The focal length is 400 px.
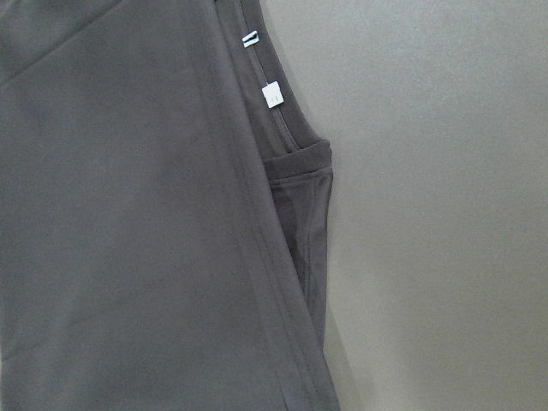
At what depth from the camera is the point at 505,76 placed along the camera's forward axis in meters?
0.241

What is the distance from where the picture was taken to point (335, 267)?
0.858 ft

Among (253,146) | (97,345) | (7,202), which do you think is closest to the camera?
(253,146)

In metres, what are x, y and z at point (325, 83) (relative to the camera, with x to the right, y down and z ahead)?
(0.036, -0.087, 0.285)

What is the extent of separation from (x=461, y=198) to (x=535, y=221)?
41 millimetres

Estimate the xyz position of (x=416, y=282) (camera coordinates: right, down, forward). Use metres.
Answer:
(0.086, 0.048, 0.242)

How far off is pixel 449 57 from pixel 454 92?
0.024m

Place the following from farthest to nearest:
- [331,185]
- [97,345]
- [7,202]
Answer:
[7,202], [97,345], [331,185]

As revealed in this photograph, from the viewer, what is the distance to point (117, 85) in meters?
0.362

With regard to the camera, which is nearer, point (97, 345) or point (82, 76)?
point (97, 345)

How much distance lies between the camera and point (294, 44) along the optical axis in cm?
29.9

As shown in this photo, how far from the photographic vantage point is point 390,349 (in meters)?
0.242

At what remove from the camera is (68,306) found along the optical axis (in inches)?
13.48

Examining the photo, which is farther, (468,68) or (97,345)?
(97,345)

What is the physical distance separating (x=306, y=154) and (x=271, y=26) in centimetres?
11.0

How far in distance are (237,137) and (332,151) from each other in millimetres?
76

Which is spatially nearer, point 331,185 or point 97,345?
point 331,185

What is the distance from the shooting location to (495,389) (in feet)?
0.718

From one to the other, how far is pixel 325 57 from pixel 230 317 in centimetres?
20.0

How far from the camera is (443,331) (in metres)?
0.233

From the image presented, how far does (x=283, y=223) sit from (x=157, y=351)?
0.457 ft

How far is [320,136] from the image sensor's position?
11.03 inches

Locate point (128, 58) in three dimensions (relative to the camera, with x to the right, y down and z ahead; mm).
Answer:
(-135, -134, 363)
